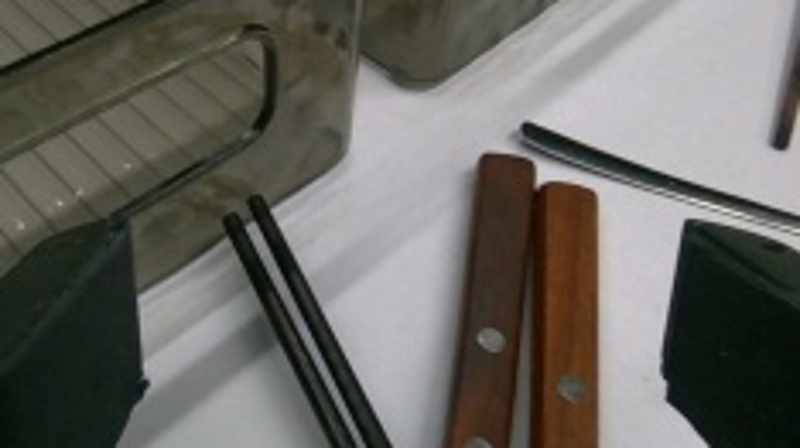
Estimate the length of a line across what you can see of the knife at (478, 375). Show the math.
Physical size ≈ 1.3 cm
Edge pixels: (458, 373), (515, 380)
Size in the image = √((515 - 458)² + (380 - 373)²) = 57 px
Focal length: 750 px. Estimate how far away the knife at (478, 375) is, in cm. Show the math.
Distance = focal length · physical size / size in the image = 750 · 1.3 / 57 = 17.1 cm
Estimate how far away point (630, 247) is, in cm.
20.1
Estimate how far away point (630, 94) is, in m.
0.241
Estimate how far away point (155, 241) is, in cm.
17.1
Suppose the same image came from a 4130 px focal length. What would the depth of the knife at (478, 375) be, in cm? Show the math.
Distance = focal length · physical size / size in the image = 4130 · 1.3 / 57 = 94.2 cm
